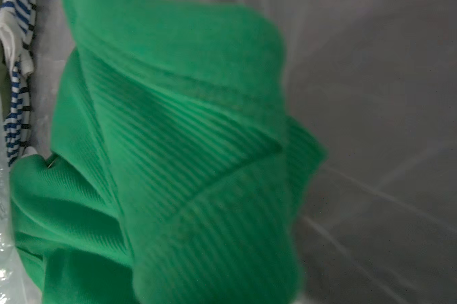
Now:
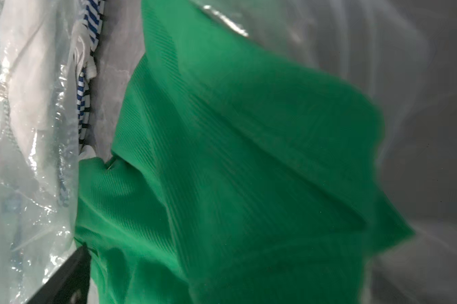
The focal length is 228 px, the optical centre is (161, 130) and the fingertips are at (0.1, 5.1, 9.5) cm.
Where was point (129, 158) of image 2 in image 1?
[65, 153]
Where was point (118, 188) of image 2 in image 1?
[59, 188]
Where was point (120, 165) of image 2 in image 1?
[60, 162]
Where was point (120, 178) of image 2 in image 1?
[61, 176]
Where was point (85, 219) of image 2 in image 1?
[24, 225]
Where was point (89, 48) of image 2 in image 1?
[20, 39]
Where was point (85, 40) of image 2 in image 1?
[13, 30]
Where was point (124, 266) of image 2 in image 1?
[61, 267]
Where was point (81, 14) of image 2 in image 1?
[6, 2]
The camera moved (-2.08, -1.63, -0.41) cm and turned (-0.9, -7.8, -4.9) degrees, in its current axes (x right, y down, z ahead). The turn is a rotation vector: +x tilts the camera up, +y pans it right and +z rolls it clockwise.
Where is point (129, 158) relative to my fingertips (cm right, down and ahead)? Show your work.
Match in image 1: (65, 153)
Lens distortion: small
Corrected for the turn = (65, 153) rotated by (0.9, 7.8, 4.9) degrees = (98, 142)
Disparity in x = 98 - 129 = -31 px
Pixels from centre = 98 - 161 = -63 px
Depth = (focal length * move right - pixels from centre * move ahead) / disparity = (228 * (-2.08) - (-63) * (-0.41)) / (-31) = (-474.24 - 25.83) / (-31) = -500.07 / (-31) = 16.1 cm
Right of the camera = (x - centre x) * depth / focal length = (129 - 161) * 16.1 / 228 = -2.3 cm
Down from the camera = (y - centre y) * depth / focal length = (158 - 130) * 16.1 / 228 = 2.0 cm
From the fingertips = (right, down, depth) - fingertips = (-2.3, 2.0, 16.1) - (0.1, 5.1, 9.5) = (-2.4, -3.1, 6.6) cm
Between the fingers? no
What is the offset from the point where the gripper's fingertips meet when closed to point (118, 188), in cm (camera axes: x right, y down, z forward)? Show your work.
Match in image 1: (59, 188)
Lens distortion: small
Corrected for the turn = (59, 188) rotated by (0.9, 7.8, 4.9) degrees = (90, 174)
Disparity in x = 90 - 118 = -28 px
Pixels from centre = 90 - 161 = -71 px
Depth = (focal length * move right - pixels from centre * move ahead) / disparity = (228 * (-2.08) - (-71) * (-0.41)) / (-28) = (-474.24 - 29.11) / (-28) = -503.35 / (-28) = 18.0 cm
Right of the camera ≈ -3.4 cm
Down from the camera ≈ 4.3 cm
From the fingertips = (right, down, depth) - fingertips = (-3.4, 4.3, 18.0) - (0.1, 5.1, 9.5) = (-3.5, -0.8, 8.5) cm
Between the fingers? no
